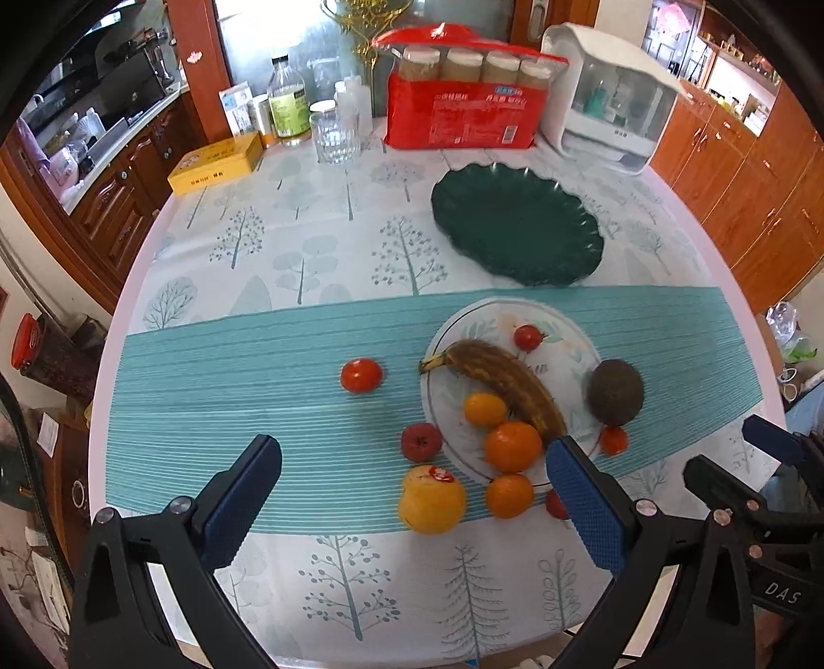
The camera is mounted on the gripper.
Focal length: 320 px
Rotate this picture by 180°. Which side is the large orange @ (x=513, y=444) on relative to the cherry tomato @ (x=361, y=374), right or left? left
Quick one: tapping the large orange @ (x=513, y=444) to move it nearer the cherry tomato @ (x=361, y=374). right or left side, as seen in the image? right
